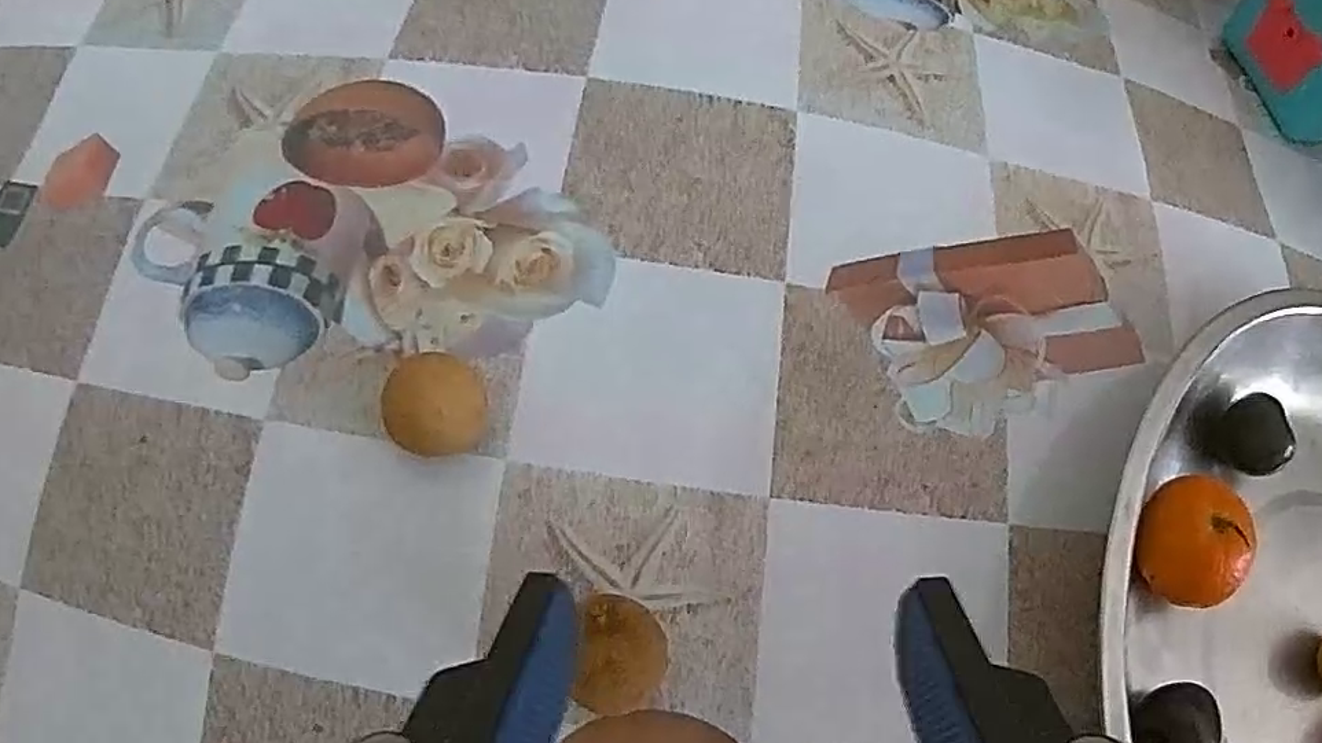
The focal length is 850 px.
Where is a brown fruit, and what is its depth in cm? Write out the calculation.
Position in the image: (434, 393)
Edge pixels: (434, 352), (434, 456)
Span in pixels = 456 - 352 = 104 px
True span ≈ 2.5 cm
Distance from the camera = focal length * true span / span in pixels = 850 * 2.5 / 104 = 20.4 cm
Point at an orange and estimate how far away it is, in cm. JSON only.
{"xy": [1197, 530], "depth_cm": 19.9}
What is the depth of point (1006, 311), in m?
0.246
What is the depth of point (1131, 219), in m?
0.270
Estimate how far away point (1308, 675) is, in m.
0.217
